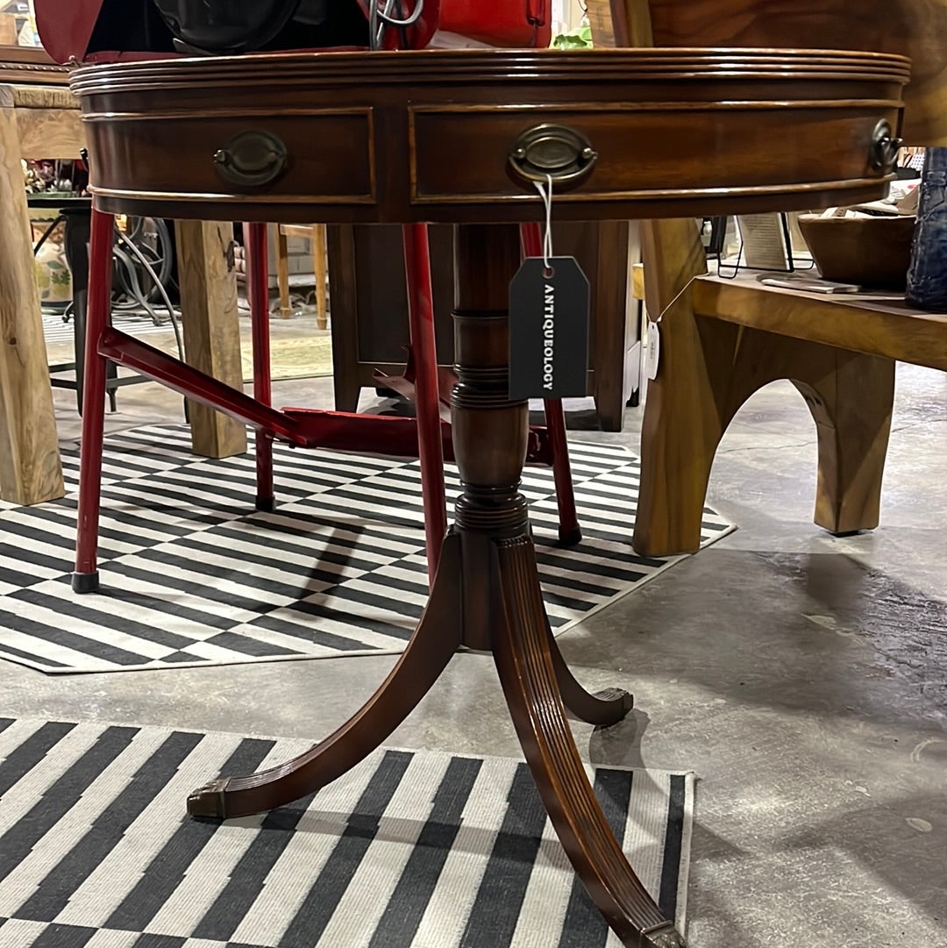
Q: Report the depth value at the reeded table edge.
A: around 1.19 m
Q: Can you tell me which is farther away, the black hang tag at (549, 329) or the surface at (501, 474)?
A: the surface at (501, 474)
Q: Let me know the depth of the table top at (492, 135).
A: around 1.20 m
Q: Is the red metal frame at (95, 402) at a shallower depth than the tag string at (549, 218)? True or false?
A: false
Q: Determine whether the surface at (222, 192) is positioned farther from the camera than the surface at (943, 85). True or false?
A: false
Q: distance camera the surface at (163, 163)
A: around 1.29 m
